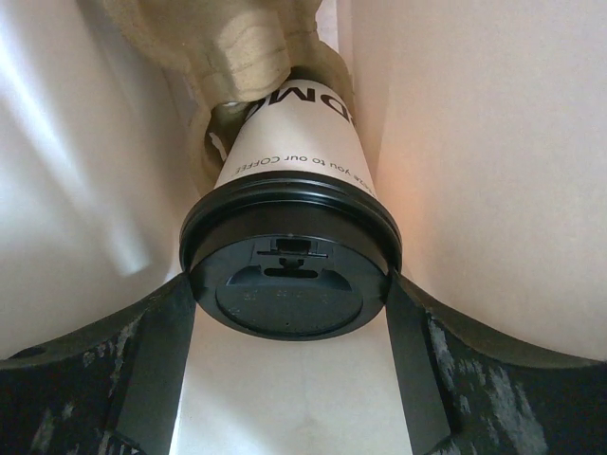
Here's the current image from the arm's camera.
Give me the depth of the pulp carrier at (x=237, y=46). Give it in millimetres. That's 176 millimetres.
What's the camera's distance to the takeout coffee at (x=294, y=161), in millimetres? Depth: 144 millimetres.
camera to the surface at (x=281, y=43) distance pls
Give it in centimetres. Approximately 18.5 centimetres.
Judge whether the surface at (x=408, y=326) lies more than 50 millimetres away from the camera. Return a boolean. true
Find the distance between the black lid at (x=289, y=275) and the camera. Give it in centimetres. About 13.0 centimetres.
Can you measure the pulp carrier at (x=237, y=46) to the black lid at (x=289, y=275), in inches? Looks like 4.6 inches.
